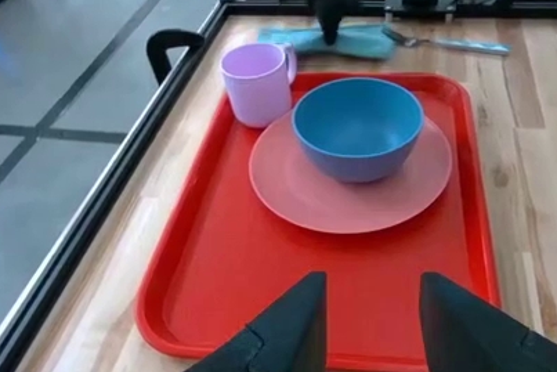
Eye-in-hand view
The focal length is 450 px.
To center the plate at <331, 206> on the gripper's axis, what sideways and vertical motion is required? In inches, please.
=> left by 0.8, down by 4.3
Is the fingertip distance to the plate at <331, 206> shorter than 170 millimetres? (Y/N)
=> N
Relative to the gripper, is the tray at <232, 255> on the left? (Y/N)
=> Y
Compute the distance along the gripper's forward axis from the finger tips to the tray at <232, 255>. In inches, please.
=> 13.8
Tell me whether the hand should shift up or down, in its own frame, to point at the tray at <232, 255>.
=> down
